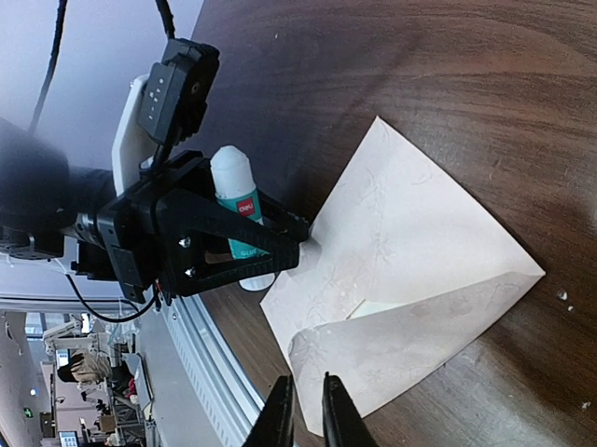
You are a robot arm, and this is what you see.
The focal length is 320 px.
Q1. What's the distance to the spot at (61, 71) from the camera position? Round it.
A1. 0.44 metres

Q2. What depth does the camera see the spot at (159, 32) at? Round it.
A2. 0.51 metres

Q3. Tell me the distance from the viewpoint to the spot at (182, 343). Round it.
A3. 0.39 metres

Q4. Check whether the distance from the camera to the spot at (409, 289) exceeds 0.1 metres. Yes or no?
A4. Yes

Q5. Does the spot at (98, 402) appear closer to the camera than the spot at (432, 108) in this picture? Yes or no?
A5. No

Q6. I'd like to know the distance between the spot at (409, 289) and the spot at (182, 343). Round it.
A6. 0.36 metres

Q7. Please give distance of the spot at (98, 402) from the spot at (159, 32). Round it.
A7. 4.03 metres

